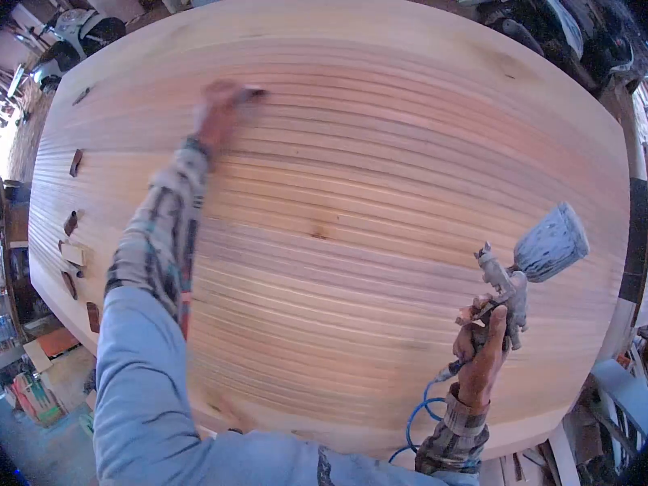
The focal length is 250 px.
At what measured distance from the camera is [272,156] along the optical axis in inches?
14.77

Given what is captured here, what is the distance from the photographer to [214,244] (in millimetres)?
404

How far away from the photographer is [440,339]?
37.4cm

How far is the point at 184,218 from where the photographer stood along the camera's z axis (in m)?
0.30

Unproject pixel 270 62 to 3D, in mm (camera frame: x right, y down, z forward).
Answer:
(-92, -313, 343)

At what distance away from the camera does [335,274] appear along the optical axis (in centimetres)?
38.5

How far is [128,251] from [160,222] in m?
0.06

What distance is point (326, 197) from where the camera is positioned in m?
0.38

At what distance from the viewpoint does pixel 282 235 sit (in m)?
0.39

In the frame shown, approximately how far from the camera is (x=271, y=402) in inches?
16.99

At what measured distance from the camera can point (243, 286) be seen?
0.40 meters

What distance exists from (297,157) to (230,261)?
8.04 inches

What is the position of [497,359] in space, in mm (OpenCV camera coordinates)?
(219, 149, 232)

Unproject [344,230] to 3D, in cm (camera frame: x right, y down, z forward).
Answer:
(3.1, -1.9, 37.9)
